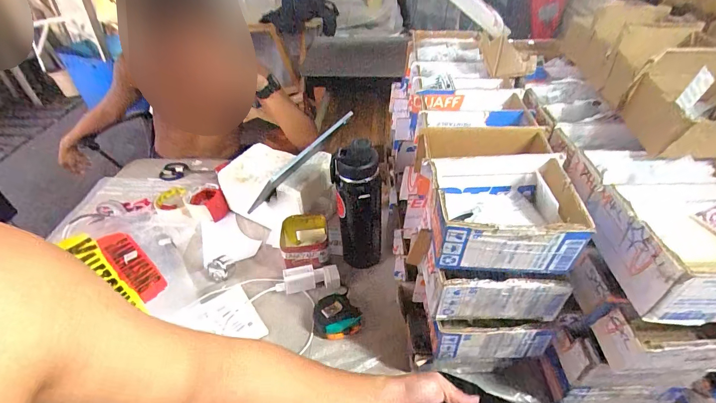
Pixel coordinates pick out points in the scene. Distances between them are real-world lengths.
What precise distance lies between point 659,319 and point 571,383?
171 mm

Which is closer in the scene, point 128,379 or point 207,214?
point 128,379

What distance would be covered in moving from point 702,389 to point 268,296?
0.678m

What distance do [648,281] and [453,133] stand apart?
27.8 centimetres

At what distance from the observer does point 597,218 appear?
16.89 inches

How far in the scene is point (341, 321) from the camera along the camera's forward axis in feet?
2.010

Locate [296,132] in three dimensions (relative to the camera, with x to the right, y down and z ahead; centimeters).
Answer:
(-20.0, -22.3, 116.5)

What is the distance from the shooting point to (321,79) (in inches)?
58.29

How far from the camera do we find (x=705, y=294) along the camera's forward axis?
0.333 m

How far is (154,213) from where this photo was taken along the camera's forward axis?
0.890 meters

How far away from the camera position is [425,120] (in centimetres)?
55.8

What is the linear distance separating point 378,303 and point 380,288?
0.103 feet

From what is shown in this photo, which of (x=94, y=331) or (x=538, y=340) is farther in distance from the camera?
(x=538, y=340)

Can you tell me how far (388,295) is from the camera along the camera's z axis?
0.700m

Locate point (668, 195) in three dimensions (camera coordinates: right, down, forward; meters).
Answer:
(0.364, -0.007, 0.420)

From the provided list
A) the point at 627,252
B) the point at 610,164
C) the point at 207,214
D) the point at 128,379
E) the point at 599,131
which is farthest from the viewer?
the point at 207,214

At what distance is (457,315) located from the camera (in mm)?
459

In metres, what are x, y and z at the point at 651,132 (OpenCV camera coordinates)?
(0.366, -0.085, 0.447)

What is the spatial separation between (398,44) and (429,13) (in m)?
0.487

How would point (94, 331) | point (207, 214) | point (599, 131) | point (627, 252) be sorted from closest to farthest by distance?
point (94, 331) < point (627, 252) < point (599, 131) < point (207, 214)

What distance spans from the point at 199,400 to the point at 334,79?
128.3 cm

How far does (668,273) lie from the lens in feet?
1.087

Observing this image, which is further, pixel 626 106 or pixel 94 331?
pixel 626 106
